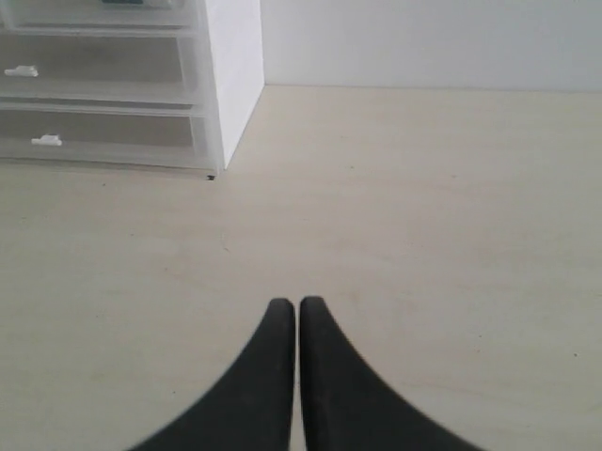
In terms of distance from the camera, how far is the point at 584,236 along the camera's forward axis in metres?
0.395

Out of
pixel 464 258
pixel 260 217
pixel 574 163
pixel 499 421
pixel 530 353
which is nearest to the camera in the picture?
pixel 499 421

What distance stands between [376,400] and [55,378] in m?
0.288

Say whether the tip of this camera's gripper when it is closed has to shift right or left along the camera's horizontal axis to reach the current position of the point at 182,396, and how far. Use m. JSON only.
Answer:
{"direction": "left", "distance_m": 0.070}

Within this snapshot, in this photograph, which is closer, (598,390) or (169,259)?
(598,390)

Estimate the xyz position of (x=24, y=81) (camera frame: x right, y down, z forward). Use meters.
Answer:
(-0.260, -0.118, 0.443)

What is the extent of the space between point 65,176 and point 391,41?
432mm

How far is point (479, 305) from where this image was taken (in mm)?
336

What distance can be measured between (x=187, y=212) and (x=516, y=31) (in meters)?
0.470

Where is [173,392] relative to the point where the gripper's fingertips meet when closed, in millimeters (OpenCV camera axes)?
(-76, 82, 165)

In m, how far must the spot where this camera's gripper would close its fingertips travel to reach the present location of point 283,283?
0.239

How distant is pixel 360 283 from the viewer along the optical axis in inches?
13.99

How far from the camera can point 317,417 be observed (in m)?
0.072

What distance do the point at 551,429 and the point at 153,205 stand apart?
14.01 inches

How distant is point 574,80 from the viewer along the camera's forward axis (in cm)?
62.0

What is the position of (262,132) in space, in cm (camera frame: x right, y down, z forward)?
(-4.4, -8.8, 55.7)

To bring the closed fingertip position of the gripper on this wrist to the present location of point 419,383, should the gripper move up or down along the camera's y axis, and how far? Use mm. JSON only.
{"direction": "down", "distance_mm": 78}

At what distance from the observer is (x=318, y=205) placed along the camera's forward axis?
1.434 ft

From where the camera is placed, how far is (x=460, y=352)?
0.305m

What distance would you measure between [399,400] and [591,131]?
0.583 m

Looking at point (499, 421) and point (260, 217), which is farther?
point (260, 217)

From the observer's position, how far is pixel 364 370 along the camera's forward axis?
0.082m

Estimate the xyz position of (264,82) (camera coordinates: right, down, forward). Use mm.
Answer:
(-50, -180, 674)

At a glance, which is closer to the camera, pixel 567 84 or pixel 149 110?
pixel 149 110

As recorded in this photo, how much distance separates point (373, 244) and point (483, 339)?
0.374ft

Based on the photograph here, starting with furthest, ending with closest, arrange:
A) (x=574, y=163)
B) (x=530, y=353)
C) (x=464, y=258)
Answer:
(x=574, y=163)
(x=464, y=258)
(x=530, y=353)

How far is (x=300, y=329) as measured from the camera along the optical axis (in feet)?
0.334
